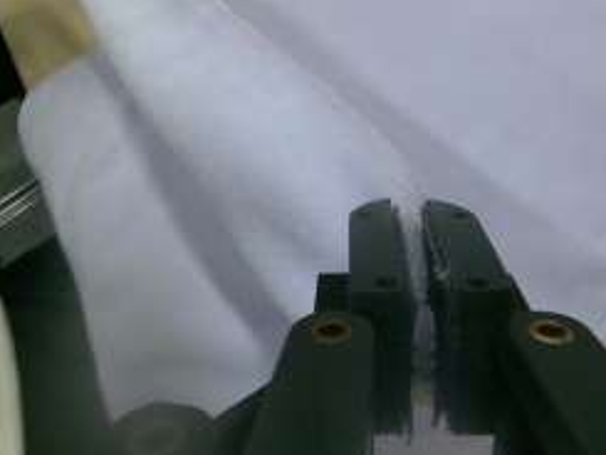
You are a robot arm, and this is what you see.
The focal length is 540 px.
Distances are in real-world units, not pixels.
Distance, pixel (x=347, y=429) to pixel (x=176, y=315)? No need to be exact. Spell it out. twenty centimetres
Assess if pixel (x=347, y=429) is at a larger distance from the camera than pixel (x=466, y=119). no
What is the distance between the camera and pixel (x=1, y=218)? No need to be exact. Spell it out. one hundred forty-one centimetres
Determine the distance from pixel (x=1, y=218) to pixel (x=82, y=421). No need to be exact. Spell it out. one hundred thirty centimetres
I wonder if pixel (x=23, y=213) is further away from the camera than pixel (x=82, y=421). yes
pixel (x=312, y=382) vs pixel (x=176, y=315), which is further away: pixel (x=176, y=315)
